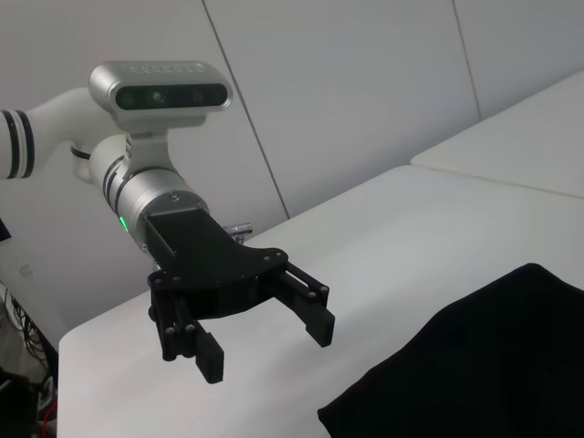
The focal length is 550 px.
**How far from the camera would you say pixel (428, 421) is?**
around 0.376 metres

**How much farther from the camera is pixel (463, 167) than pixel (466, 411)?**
around 0.426 metres

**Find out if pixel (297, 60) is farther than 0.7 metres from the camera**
yes

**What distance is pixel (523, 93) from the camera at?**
around 1.028 metres

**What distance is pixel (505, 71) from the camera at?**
around 1.008 metres

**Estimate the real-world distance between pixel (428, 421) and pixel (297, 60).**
around 0.659 metres

